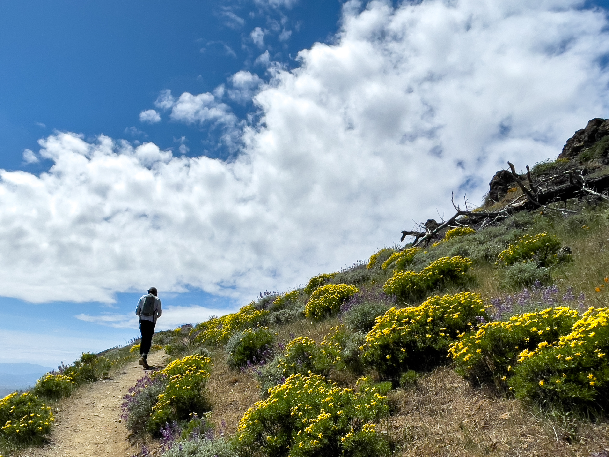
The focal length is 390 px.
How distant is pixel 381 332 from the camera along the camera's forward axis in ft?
25.7

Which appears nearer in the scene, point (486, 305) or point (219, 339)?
point (486, 305)

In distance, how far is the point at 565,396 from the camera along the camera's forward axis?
4979 mm

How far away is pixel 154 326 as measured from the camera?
1525 cm

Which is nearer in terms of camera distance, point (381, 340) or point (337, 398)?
point (337, 398)

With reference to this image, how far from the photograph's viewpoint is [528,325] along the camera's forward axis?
6.02 meters

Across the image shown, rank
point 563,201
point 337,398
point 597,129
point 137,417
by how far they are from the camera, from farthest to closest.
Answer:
point 597,129
point 563,201
point 137,417
point 337,398

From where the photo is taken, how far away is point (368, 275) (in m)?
18.4

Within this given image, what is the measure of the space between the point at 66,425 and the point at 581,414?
38.2 feet

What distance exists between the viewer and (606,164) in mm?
28460

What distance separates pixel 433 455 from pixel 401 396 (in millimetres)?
1657

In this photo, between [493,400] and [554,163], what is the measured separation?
33.1 m

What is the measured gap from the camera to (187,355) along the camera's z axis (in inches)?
584

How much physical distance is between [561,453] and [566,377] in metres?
0.98

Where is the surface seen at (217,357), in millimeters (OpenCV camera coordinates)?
(-3112, 4648, 13176)

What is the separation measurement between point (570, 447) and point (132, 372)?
15.3m

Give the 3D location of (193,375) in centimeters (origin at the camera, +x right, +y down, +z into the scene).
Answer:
(-291, 386, 953)

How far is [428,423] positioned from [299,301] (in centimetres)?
1181

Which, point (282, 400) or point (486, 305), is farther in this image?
point (486, 305)

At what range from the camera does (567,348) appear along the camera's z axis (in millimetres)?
5140

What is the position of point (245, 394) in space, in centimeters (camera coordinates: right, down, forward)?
(-147, 409, 906)

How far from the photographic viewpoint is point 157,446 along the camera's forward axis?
797cm

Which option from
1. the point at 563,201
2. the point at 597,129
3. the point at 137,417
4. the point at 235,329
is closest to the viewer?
the point at 137,417
